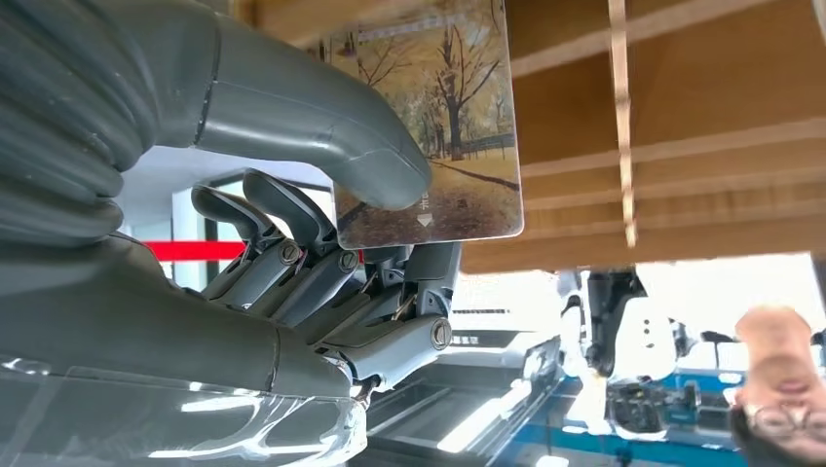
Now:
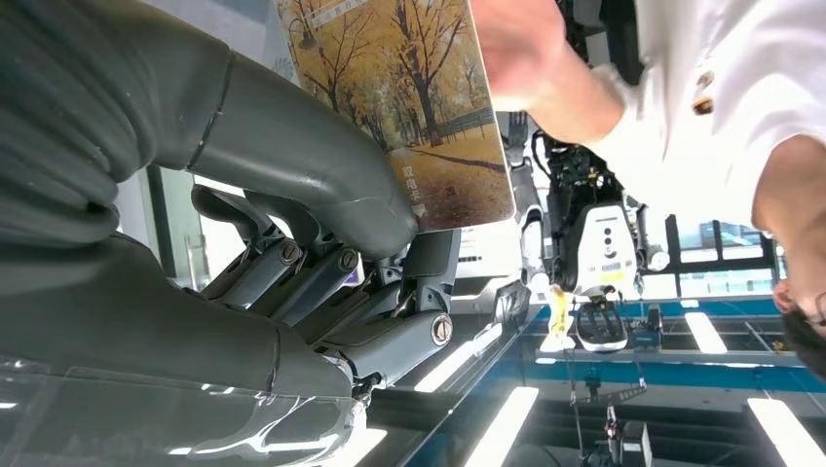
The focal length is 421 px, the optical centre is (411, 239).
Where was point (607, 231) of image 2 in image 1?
[646, 321]
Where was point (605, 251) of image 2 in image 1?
[643, 341]
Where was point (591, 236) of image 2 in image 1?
[630, 326]
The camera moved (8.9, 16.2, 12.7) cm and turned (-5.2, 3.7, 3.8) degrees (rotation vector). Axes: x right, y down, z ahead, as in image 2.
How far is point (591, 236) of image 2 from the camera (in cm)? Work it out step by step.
In image 1: (630, 326)
Lens distortion: small
Without the rotation = (630, 326) rotated by (5.2, -3.7, -3.8) degrees = (598, 272)
Disparity in y = 272 - 236 = 36 px
Pixels from centre = 272 - 239 = 33 px
Depth = (focal length * move down - pixels from centre * move ahead) / disparity = (421 * 16.2 - 33 * 12.7) / 36 = (6820.2 - 419.1) / 36 = 6401.1 / 36 = 177.8 cm
